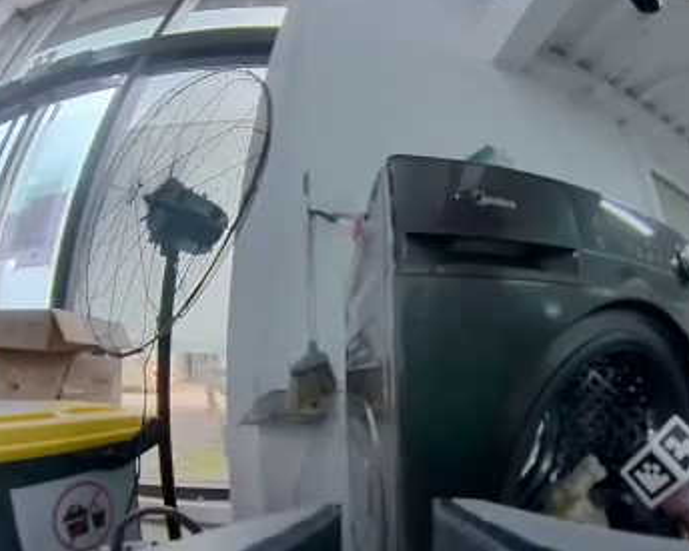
<question>How far into the scene is the spot at pixel (211, 329), counting from the camera?
[1] 215.8 cm [2] 121.4 cm</question>
<answer>[2]</answer>
<question>Say whether the spot at pixel (375, 315) is located less than 20 cm from the camera that shot this.
[1] No [2] Yes</question>
<answer>[1]</answer>
<question>How far away from the viewer does the spot at pixel (599, 143) sit?
[1] 700.7 cm [2] 326.2 cm [3] 151.8 cm</question>
<answer>[3]</answer>
<question>how far apart the spot at pixel (291, 133) and the spot at pixel (211, 329)
[1] 252.3 cm [2] 84.8 cm [3] 175.4 cm [4] 122.0 cm</question>
<answer>[2]</answer>
<question>How far apart are the spot at pixel (243, 317) and the spot at pixel (403, 531) in real space, point to point?
[1] 129.5 cm [2] 84.7 cm</question>
<answer>[2]</answer>
<question>The spot at pixel (403, 531) — depth?
[1] 4.1 cm [2] 8.9 cm [3] 1.9 cm [4] 19.5 cm</question>
<answer>[4]</answer>
<question>Quick one: the spot at pixel (291, 133) or the spot at pixel (257, 363), which is farther out from the camera?
[1] the spot at pixel (257, 363) [2] the spot at pixel (291, 133)</question>
<answer>[2]</answer>
<question>At what distance from the camera does the spot at pixel (243, 317) appear?
[1] 146.9 cm [2] 227.2 cm [3] 351.6 cm [4] 94.9 cm</question>
<answer>[4]</answer>
